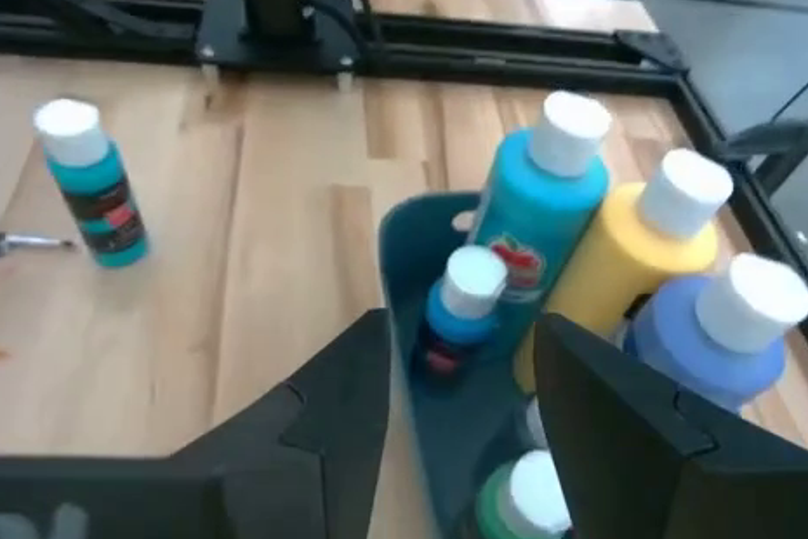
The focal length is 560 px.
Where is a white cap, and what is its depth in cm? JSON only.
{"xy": [756, 298], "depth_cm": 17.6}
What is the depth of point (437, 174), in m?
0.427
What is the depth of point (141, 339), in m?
0.312
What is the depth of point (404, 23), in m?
0.509
